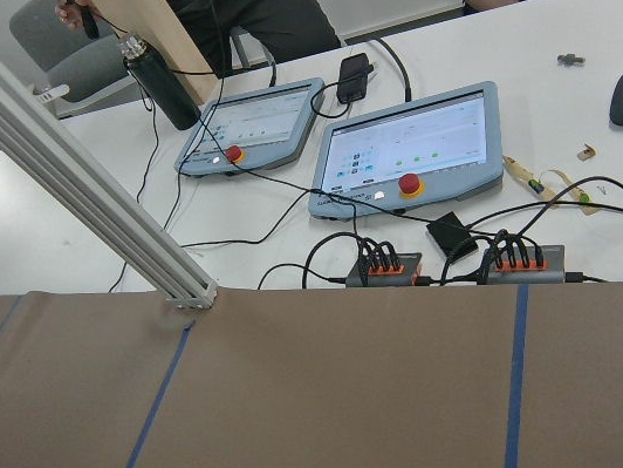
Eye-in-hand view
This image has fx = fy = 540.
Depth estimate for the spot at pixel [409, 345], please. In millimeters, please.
The camera sees the spot at pixel [409, 345] at a depth of 535 millimeters.
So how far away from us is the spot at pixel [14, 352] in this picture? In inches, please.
Along the camera's viewing axis, the spot at pixel [14, 352] is 32.2 inches out.
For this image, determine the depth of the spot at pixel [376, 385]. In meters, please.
Looking through the camera, the spot at pixel [376, 385] is about 0.524 meters away.
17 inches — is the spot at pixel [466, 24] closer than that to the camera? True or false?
False.
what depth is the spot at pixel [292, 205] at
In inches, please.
In camera coordinates, the spot at pixel [292, 205] has a depth of 36.2 inches.
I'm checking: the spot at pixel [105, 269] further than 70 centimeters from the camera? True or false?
True.
